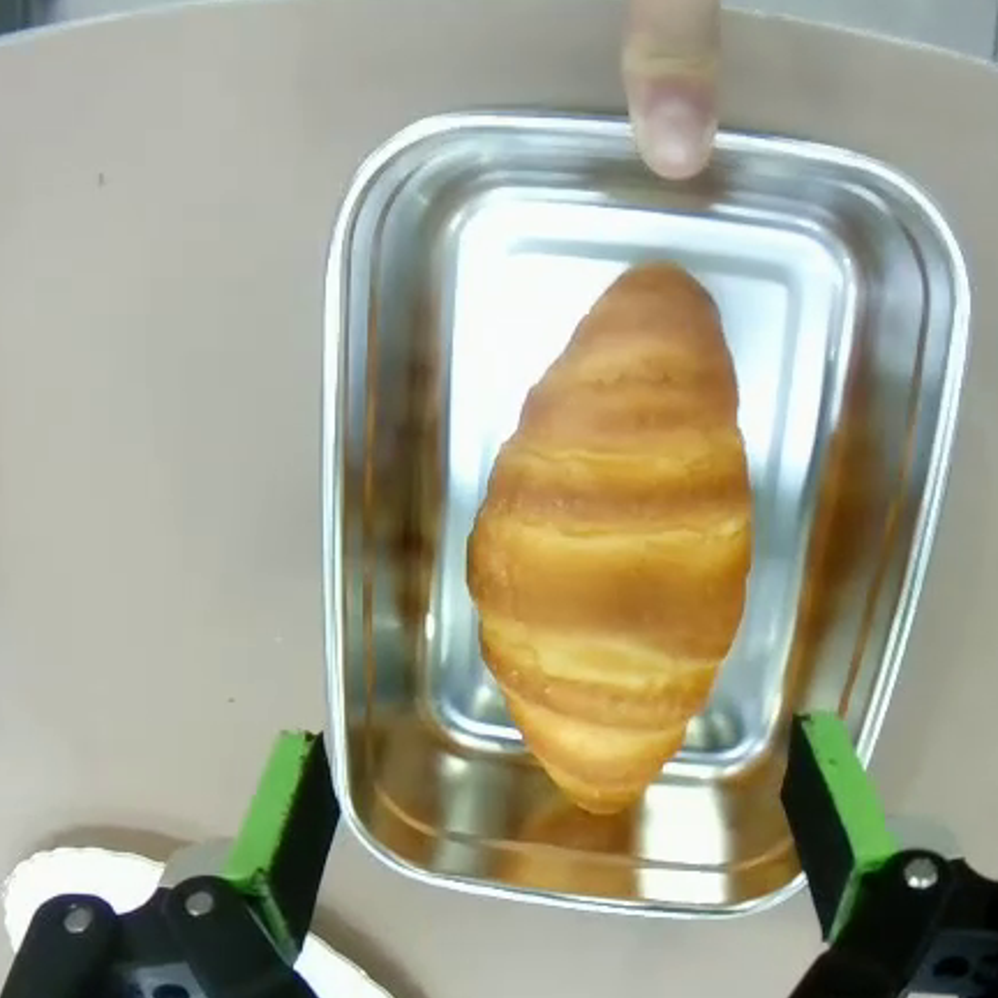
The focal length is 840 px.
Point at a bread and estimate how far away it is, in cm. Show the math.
Location: (613, 555)
Edge pixels: (488, 489), (748, 579)
Size in pixels = sqrt((748 - 488)**2 + (579 - 489)**2) = 275 px
Physical size ~ 6.4 cm
Distance = focal length * physical size / size in pixels = 840 * 6.4 / 275 = 19.5 cm
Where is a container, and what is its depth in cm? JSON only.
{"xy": [336, 525], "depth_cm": 17.5}
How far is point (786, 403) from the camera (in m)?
0.206
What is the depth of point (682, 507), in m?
0.180
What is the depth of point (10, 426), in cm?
24.2
